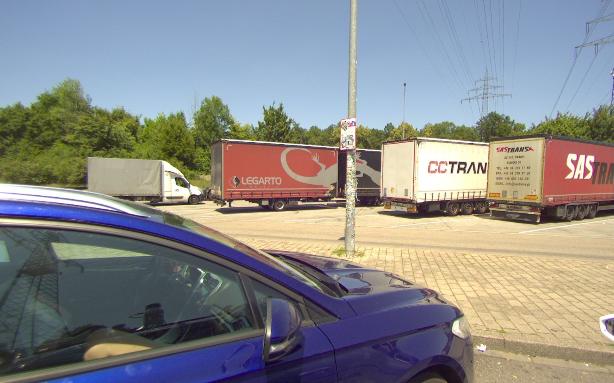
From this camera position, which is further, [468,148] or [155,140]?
[155,140]

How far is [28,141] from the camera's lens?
37.6 m

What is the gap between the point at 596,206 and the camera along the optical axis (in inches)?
700

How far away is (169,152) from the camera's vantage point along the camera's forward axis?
36.9 meters

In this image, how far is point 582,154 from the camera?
1624 cm

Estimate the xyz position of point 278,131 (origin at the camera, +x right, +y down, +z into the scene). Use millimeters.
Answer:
(-4379, -8487, 44898)

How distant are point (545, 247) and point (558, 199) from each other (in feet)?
30.0

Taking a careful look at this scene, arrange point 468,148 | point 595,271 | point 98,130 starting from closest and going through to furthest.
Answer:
point 595,271
point 468,148
point 98,130

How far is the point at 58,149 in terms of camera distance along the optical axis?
35045 millimetres

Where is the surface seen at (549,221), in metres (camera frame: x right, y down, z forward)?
(11.47, 1.24, 15.04)

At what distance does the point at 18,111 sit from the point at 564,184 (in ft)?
175

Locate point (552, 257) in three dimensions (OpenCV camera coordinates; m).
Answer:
(4.95, 1.24, 6.41)

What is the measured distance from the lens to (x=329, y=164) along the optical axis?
2094 cm

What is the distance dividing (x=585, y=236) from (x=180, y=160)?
1308 inches

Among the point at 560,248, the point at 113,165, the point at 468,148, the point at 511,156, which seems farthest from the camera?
the point at 113,165

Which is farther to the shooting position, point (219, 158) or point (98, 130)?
point (98, 130)

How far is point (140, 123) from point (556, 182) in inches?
1934

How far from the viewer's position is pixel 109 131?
127 ft

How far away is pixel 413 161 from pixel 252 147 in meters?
8.84

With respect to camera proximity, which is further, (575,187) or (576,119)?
(576,119)

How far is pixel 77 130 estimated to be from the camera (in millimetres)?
36497

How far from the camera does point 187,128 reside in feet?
141

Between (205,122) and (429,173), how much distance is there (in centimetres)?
3168
